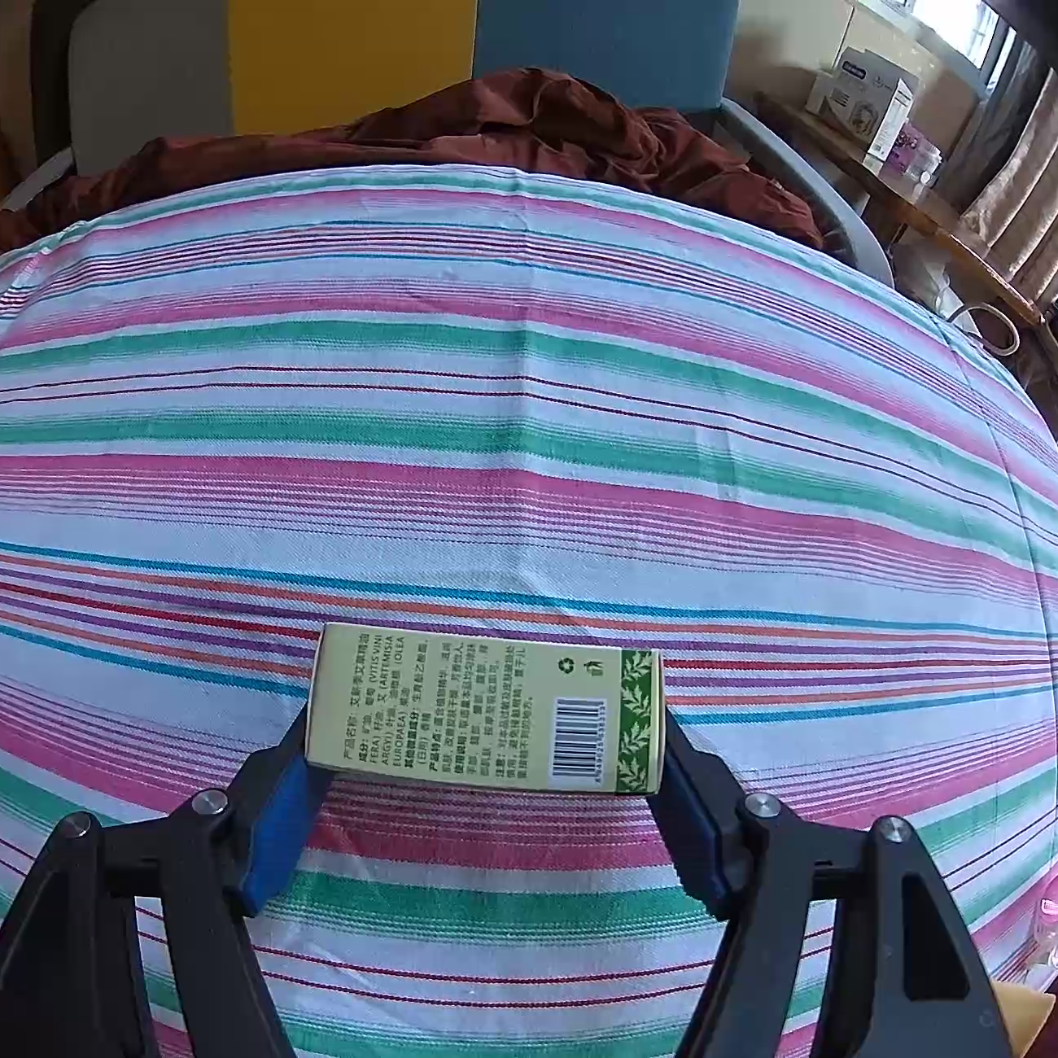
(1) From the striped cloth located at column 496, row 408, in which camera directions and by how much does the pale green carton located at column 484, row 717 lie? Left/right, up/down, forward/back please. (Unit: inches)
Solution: left 0.2; down 3.2; back 2.6
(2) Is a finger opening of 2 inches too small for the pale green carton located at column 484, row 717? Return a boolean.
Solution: False
